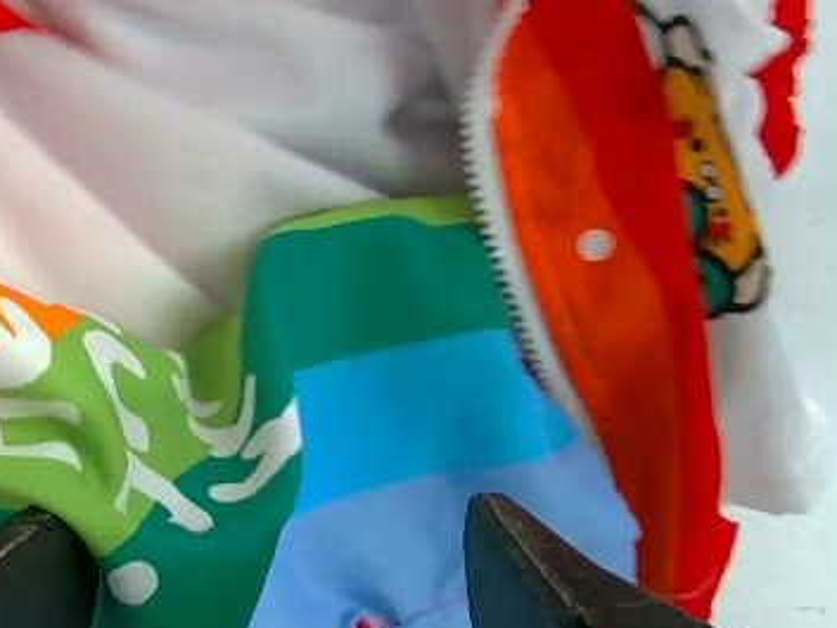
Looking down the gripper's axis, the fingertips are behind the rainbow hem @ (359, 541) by 0.04 m.
